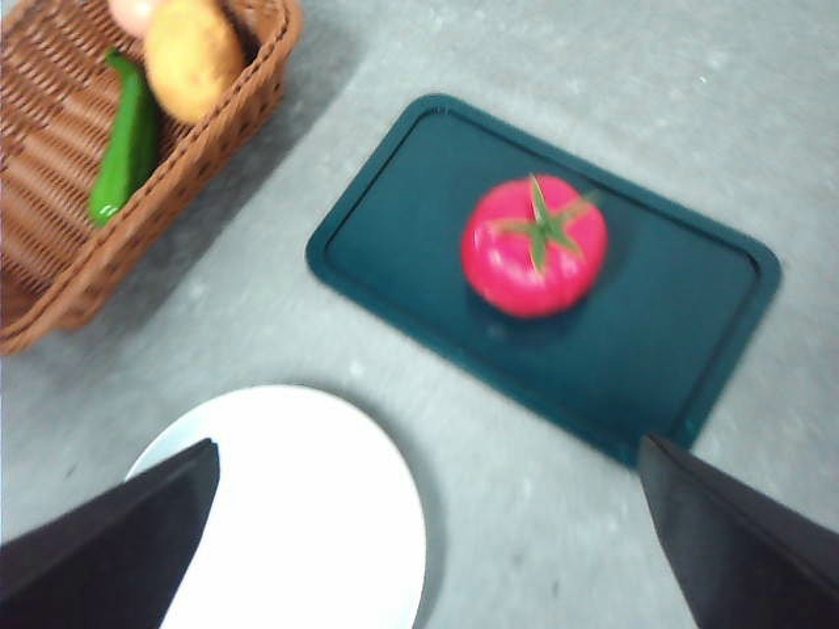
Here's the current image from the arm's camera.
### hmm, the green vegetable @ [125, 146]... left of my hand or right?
Left, judging by the image.

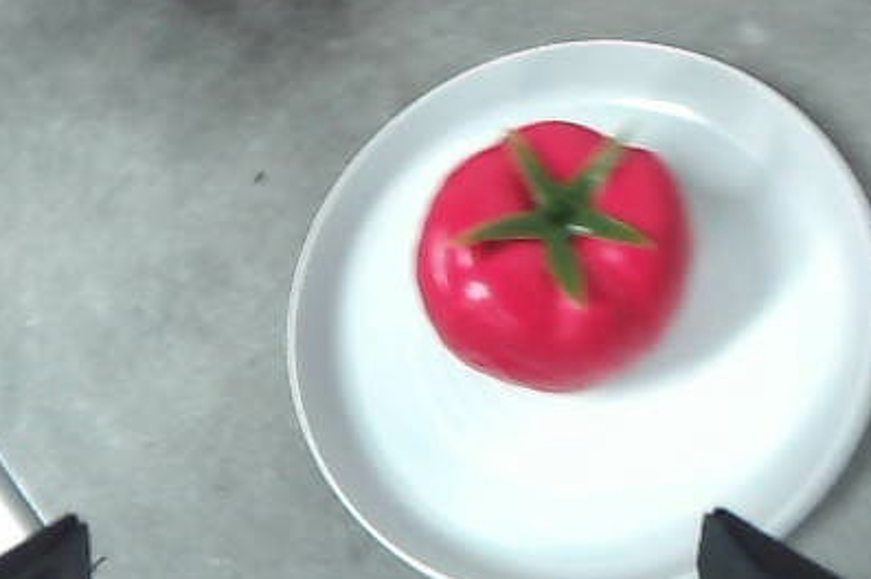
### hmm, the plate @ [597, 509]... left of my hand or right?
Right, judging by the image.

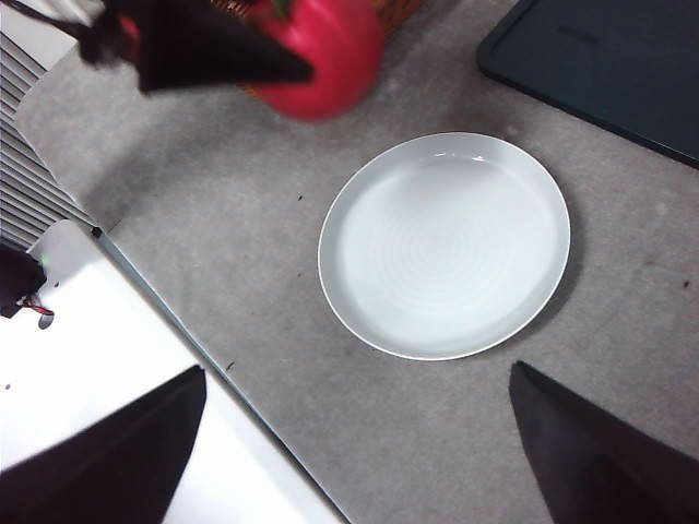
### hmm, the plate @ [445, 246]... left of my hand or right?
Right, judging by the image.

